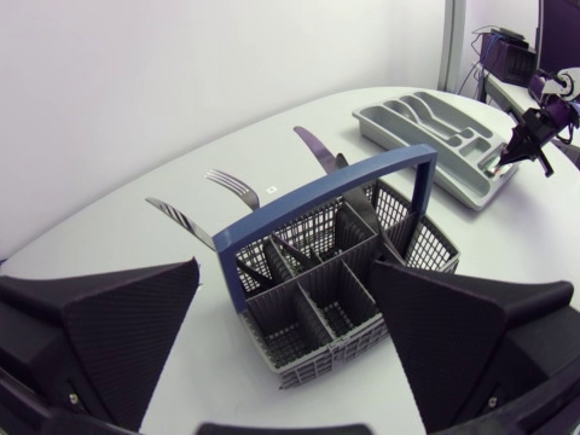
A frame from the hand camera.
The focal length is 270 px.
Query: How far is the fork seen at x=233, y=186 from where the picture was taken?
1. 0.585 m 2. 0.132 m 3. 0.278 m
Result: 3. 0.278 m
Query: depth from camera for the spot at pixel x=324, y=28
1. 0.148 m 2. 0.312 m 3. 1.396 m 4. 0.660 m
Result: 4. 0.660 m
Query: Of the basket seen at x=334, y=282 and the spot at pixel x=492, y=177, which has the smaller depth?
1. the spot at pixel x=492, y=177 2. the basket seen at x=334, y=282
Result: 2. the basket seen at x=334, y=282
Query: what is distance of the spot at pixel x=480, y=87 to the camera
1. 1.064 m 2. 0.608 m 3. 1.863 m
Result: 1. 1.064 m
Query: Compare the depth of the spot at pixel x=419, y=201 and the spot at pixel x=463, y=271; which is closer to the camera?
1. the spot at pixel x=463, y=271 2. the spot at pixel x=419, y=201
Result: 2. the spot at pixel x=419, y=201
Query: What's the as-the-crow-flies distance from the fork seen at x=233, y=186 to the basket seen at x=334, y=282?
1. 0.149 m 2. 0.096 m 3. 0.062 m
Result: 1. 0.149 m
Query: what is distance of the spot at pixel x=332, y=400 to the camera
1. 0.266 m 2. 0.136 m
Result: 1. 0.266 m
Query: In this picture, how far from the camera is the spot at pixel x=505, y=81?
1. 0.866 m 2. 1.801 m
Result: 1. 0.866 m
